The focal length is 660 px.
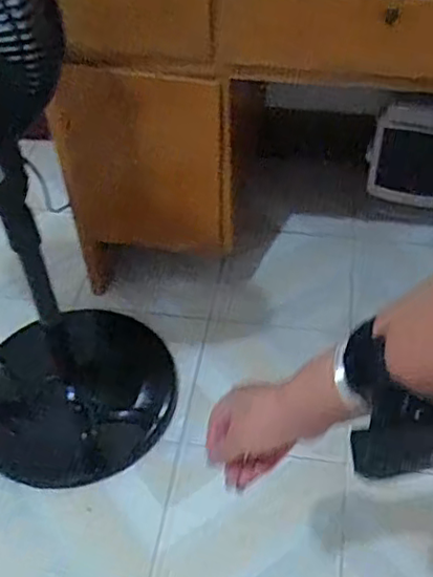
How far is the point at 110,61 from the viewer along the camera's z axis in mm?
1064

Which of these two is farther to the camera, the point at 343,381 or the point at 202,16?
the point at 202,16

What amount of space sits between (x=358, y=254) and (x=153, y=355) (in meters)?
0.57

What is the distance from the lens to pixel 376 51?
96.5 cm

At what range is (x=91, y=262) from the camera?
1410 millimetres

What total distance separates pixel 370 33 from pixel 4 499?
0.96m

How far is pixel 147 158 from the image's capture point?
4.054ft

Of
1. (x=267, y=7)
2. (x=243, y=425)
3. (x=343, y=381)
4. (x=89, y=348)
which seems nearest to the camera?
(x=343, y=381)

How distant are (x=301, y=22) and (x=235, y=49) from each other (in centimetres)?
11.4

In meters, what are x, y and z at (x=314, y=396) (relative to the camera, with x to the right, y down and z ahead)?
(0.074, 0.081, 0.503)

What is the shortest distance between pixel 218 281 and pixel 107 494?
0.50 m

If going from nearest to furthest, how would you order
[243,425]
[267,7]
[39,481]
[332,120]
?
[243,425] → [267,7] → [39,481] → [332,120]

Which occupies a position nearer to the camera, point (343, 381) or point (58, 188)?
point (343, 381)

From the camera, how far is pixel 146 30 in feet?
3.34

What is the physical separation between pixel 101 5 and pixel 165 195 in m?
0.40

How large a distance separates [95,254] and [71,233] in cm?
7.0

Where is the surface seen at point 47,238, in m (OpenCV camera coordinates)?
(-0.342, -0.102, 1.360)

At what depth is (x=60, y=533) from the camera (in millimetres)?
1123

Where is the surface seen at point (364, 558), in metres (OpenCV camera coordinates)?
(0.239, 0.436, 1.077)

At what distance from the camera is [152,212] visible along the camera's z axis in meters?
1.33

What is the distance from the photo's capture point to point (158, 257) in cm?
141.0

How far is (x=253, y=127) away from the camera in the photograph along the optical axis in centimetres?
172.8

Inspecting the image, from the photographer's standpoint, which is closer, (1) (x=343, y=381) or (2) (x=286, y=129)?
(1) (x=343, y=381)
